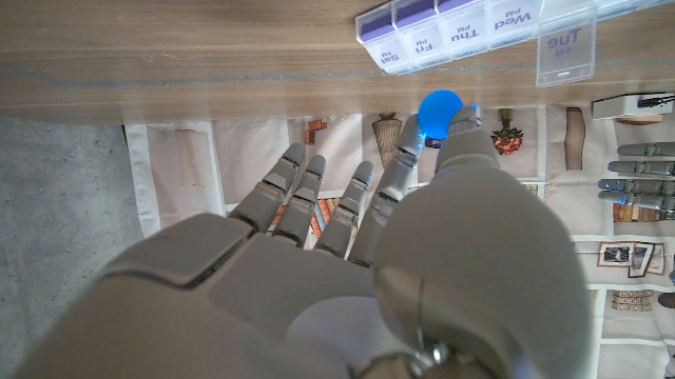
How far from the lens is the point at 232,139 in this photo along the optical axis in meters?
0.580

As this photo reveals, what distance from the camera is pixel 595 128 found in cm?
64.4

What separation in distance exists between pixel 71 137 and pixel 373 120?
68.1 centimetres

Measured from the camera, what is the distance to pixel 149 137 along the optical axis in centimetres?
55.9

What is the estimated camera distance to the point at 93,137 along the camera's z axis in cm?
56.2

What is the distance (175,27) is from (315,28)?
118 millimetres

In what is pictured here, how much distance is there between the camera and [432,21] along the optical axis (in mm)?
178

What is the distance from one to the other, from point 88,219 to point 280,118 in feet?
1.598

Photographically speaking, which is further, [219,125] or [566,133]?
[566,133]

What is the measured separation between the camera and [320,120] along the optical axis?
58.4 cm

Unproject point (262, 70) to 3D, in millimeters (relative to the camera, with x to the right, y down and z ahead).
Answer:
(-100, -148, 293)

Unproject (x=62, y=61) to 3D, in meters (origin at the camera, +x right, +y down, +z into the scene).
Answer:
(-0.285, -0.129, 0.240)

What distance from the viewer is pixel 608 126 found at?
64.8 cm

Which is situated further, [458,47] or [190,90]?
[190,90]

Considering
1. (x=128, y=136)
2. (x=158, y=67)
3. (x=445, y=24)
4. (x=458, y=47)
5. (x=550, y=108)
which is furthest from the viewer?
(x=550, y=108)

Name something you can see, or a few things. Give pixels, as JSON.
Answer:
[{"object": "blue pill capsule", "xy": [440, 108]}]

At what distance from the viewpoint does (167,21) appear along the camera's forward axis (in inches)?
7.44

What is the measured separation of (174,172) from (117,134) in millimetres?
226
